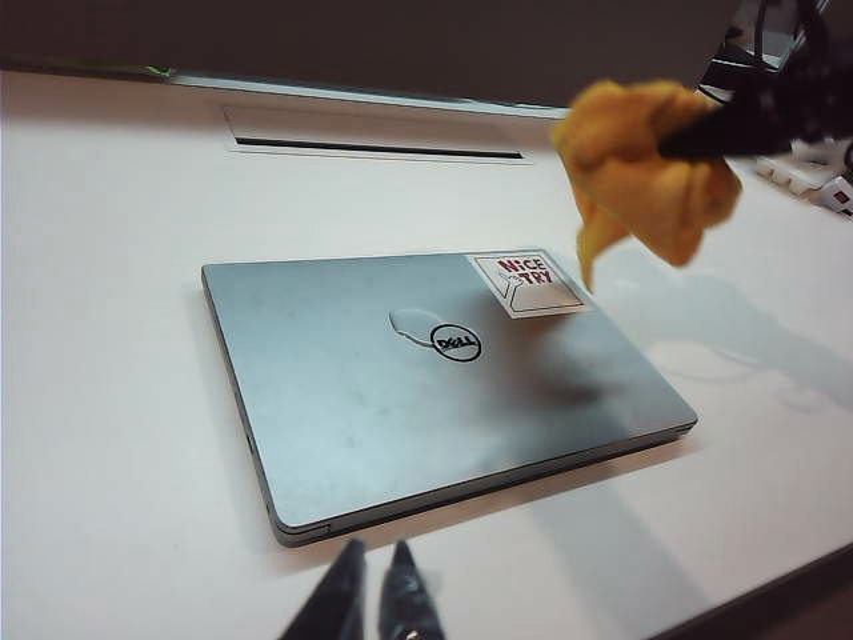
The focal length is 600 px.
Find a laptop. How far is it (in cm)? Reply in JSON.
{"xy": [404, 383], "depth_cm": 40.7}
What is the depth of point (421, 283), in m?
0.499
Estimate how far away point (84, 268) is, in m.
0.437
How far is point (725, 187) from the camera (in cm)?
42.1
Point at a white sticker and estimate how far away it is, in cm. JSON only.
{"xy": [523, 279], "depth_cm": 54.7}
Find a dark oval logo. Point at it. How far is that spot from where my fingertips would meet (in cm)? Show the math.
Where the fingertips would meet: at (378, 564), depth ≈ 9.5 cm
Dark oval logo: at (457, 343), depth ≈ 45.3 cm
Ahead = object depth − fingertip depth = 45.3 − 9.5 = 35.8 cm
Right of the fingertips ≈ 2.4 cm
Down from the fingertips ≈ -2.2 cm
Straight-line distance = √(ahead² + right² + down²) = √(35.8² + 2.4² + (-2.2)²) = 35.9 cm
